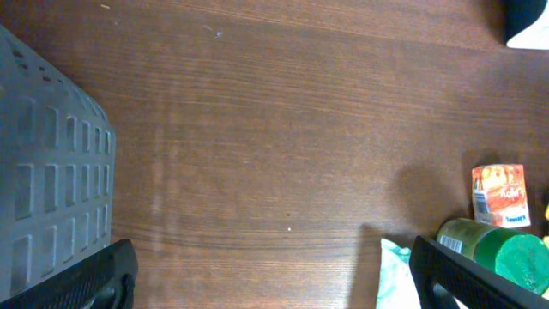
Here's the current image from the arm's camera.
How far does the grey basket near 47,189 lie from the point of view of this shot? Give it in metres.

I'd say 0.173 m.

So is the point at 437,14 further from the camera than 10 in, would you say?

yes

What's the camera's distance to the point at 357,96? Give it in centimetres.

I'd estimate 34.6 cm.

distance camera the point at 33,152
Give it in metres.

Maybe 0.156 m.

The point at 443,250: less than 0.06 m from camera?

no

